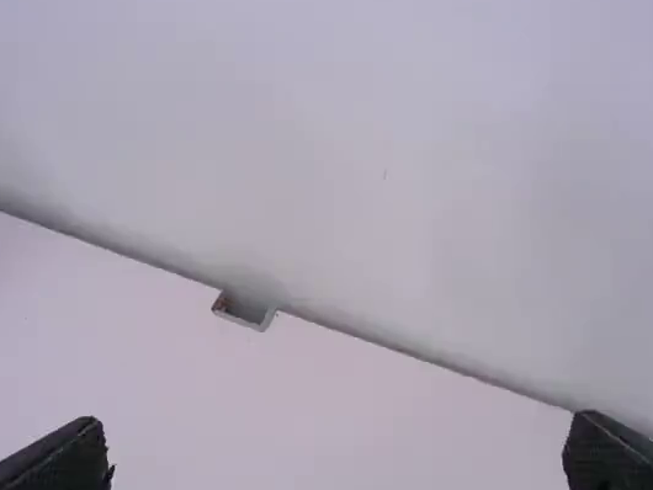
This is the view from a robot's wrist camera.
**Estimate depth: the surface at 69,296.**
Maybe 516 mm.

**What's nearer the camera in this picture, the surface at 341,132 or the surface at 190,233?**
Closer: the surface at 341,132

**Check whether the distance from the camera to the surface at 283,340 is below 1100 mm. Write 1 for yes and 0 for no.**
1

